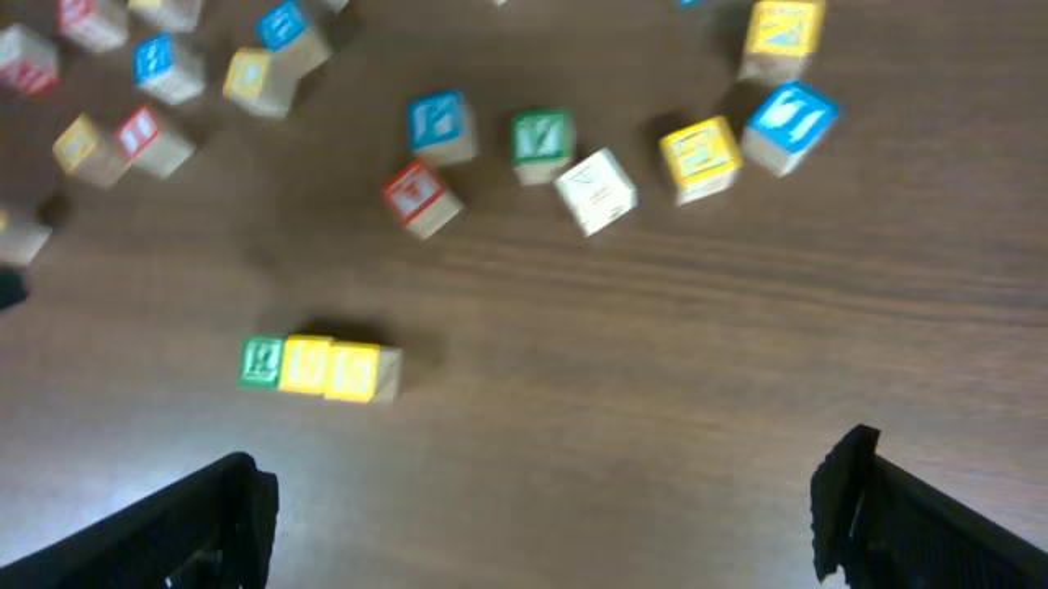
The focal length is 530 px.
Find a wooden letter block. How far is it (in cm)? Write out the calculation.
Location: (795, 116)
Opposite edges: (763, 106), (812, 148)
Size in the image = √((812 - 763)² + (148 - 106)²) = 65 px
Actual size ≈ 3.3 cm
Distance = focal length · actual size / size in the image = 530 · 3.3 / 65 = 26.9 cm
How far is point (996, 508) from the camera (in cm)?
25.4
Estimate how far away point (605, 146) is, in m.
0.329
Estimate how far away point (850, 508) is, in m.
0.084
